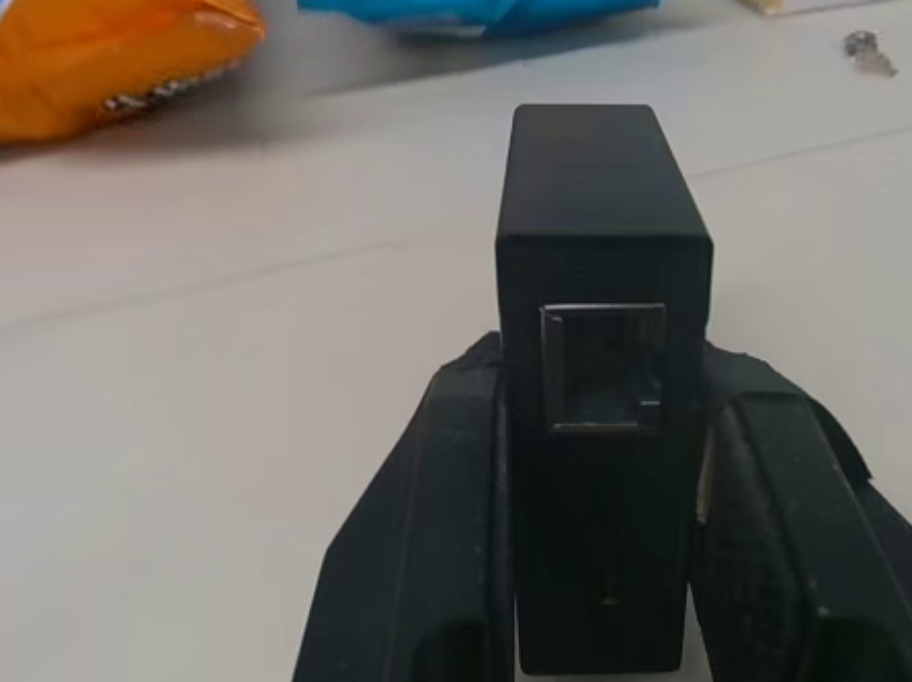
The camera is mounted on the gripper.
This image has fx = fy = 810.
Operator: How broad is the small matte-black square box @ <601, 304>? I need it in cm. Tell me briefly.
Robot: Approximately 1.9 centimetres.
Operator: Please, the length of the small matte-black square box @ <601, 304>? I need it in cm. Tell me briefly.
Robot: 7.4 centimetres end to end.
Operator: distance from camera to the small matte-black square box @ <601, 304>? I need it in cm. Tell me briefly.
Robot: The camera is 7.7 centimetres from the small matte-black square box @ <601, 304>.
